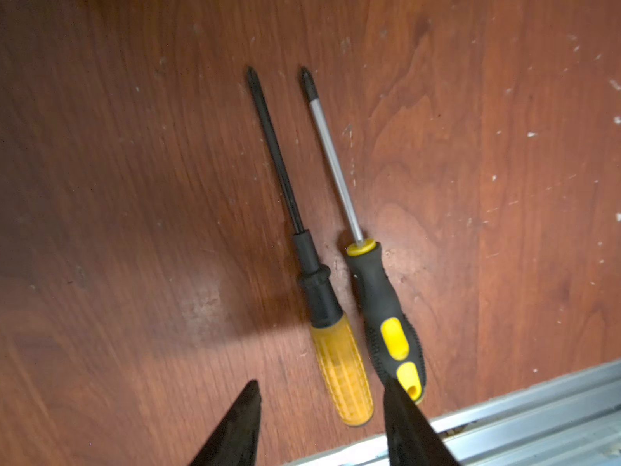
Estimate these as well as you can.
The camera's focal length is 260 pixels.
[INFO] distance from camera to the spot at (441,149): 12.7 cm
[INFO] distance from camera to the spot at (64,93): 10.5 cm
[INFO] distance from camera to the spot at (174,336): 13.1 cm
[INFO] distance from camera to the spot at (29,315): 12.1 cm
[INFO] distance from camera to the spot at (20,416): 13.0 cm
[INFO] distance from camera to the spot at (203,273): 12.6 cm
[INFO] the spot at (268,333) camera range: 13.7 cm
